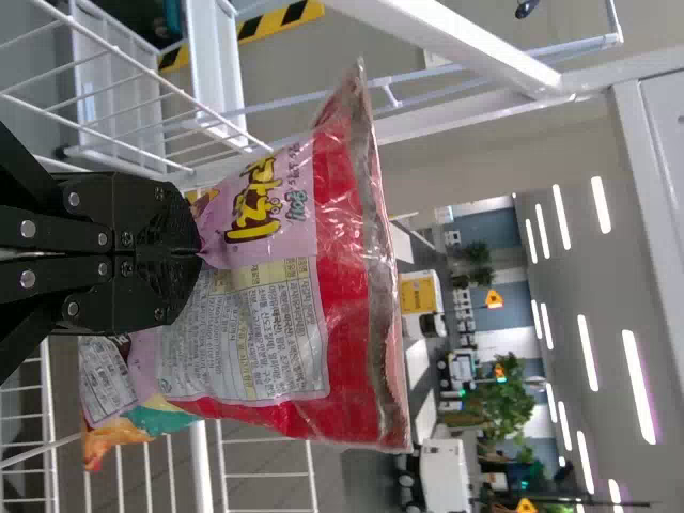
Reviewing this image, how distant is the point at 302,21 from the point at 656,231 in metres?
1.519

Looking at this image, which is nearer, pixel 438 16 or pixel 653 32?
pixel 438 16

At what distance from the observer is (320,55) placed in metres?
1.477

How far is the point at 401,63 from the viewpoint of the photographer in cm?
137.8

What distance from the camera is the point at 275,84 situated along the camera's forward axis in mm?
1536

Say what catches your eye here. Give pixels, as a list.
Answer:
- snack bag (268, 332)

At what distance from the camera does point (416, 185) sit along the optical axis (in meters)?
1.553

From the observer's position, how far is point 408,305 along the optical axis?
14.846 feet

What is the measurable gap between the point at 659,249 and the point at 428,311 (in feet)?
13.932

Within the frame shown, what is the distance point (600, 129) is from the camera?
123.0cm

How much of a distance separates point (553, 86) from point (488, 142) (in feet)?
3.500

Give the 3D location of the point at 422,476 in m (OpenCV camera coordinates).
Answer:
(0.829, 2.279, 4.242)

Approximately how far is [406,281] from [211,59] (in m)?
3.610

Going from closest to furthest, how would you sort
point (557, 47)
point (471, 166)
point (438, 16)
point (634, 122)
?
point (438, 16), point (634, 122), point (557, 47), point (471, 166)

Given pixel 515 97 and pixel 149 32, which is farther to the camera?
pixel 149 32

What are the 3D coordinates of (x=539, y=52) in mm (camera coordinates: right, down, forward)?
(479, -483, 1006)

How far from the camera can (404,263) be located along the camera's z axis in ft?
21.928

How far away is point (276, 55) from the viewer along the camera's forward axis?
1536mm
